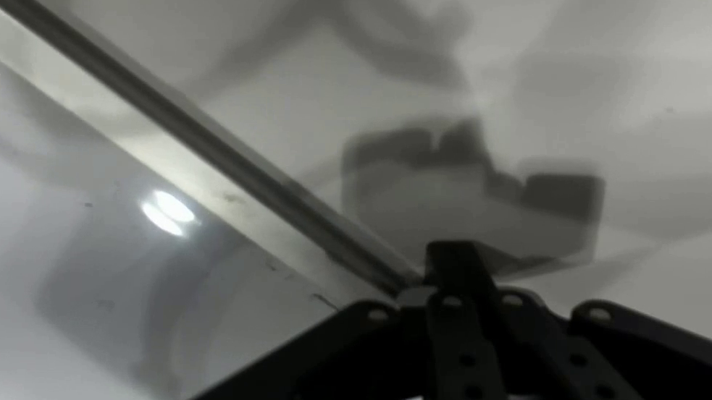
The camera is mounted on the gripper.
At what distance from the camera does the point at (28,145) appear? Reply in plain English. From the lens, the point at (28,145) is about 14.7 cm away.
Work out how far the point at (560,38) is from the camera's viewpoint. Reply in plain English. The depth of the point at (560,38) is 14.5 cm.
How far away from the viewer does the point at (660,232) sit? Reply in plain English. From where the picture was taken, the point at (660,232) is about 16.3 cm away.
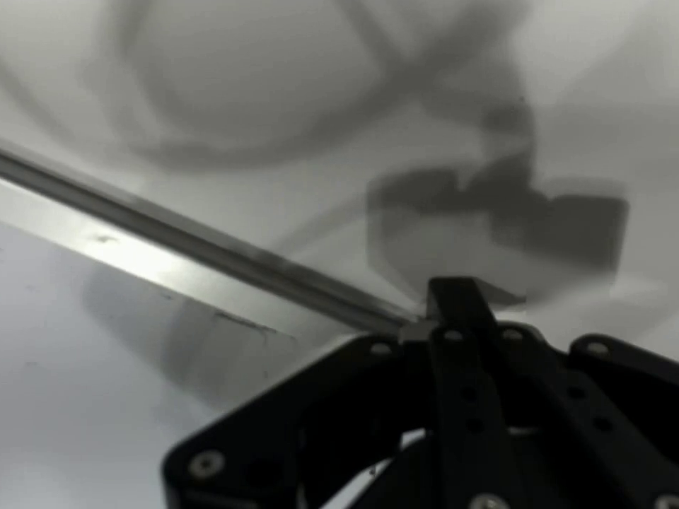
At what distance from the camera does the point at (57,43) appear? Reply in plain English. From the lens, the point at (57,43) is about 13.7 cm away.
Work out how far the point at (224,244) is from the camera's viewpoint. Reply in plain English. The depth of the point at (224,244) is 15.7 cm.
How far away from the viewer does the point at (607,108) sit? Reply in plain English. From where the picture was taken, the point at (607,108) is about 14.0 cm away.
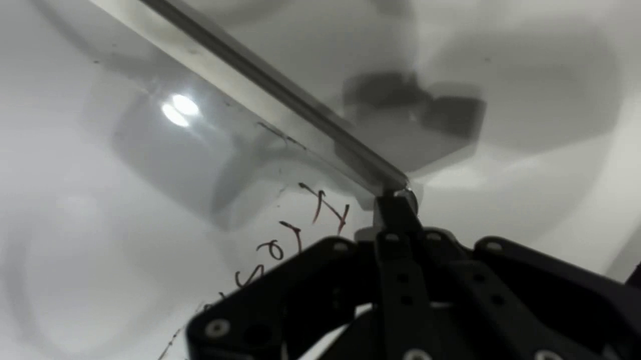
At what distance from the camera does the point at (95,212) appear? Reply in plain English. From the lens, the point at (95,212) is about 18.3 cm away.
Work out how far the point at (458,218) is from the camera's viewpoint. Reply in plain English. The depth of the point at (458,218) is 19.2 cm.
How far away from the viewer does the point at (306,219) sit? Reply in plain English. From where the picture was taken, the point at (306,219) is about 19.0 cm away.
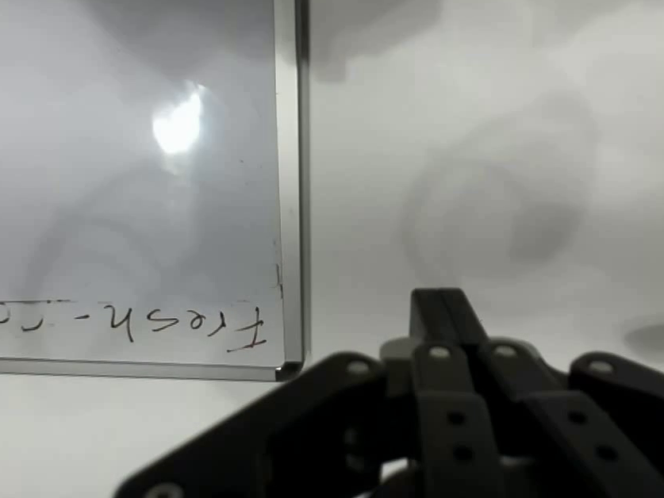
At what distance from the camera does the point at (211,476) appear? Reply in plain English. From the lens, the point at (211,476) is about 8.9 cm away.
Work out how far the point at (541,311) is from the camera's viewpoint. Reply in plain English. The depth of the point at (541,311) is 37.4 cm.
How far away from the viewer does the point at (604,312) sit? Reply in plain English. From where the picture was taken, the point at (604,312) is about 37.3 cm away.
